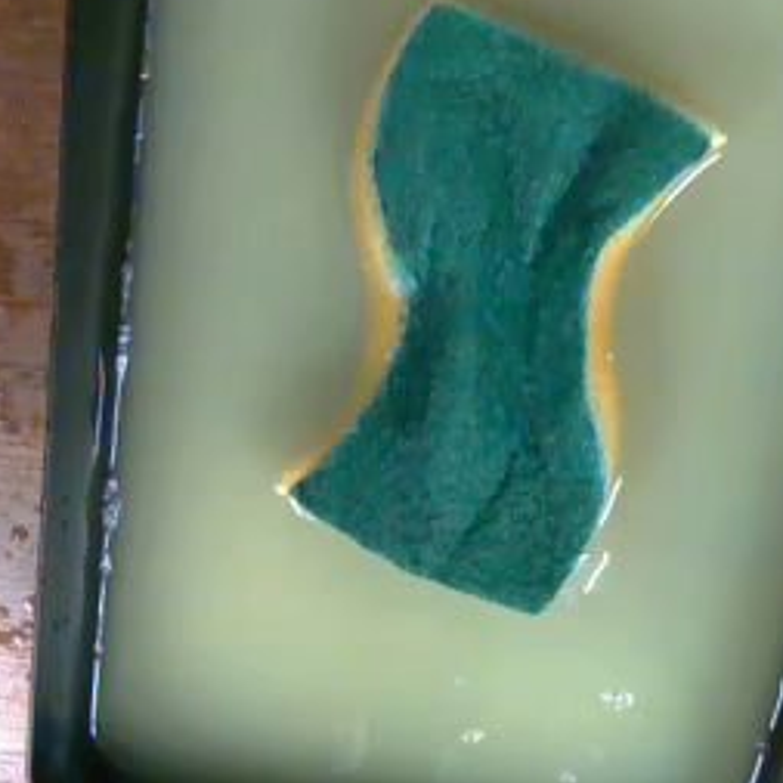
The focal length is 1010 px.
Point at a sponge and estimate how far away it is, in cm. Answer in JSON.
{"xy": [524, 156], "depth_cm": 21.8}
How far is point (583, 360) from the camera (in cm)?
23.0
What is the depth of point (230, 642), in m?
0.27
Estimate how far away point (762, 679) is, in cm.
26.8
